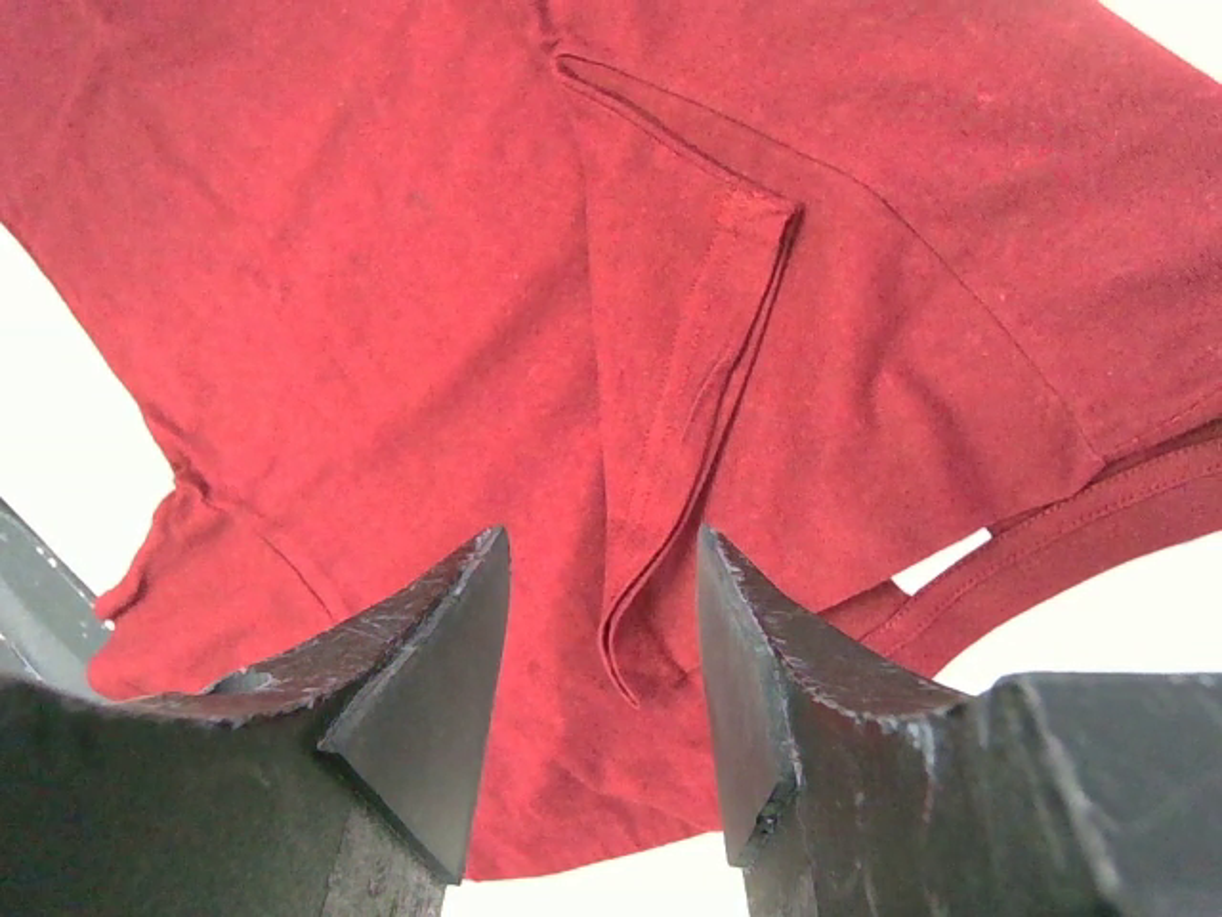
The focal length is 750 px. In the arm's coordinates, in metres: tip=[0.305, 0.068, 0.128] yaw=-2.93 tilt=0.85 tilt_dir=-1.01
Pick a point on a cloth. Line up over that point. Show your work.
Cloth: pixel (846, 281)
Going straight down, the gripper lands at: (738, 480)
Error right in the picture ≈ 0.034 m
Error up in the picture ≈ 0.065 m
Picture right, in the arm's axes = (cos(yaw), sin(yaw)) = (cos(-2.93), sin(-2.93)) = (-0.978, -0.210)
Picture up, in the arm's axes = (-sin(yaw), cos(yaw)) = (0.210, -0.978)
Move = error right × picture right + error up × picture up = 0.034 × (-0.978, -0.210) + 0.065 × (0.210, -0.978) = (-0.020, -0.071) m
New position = tip + move = (0.305, 0.068) + (-0.020, -0.071) = (0.285, -0.003) m
Length of the move = √((-0.020)² + (-0.071)²) = 0.074 m
Lined up before moving (within 0.02 m)? 0.074 ≥ 0.02, so no
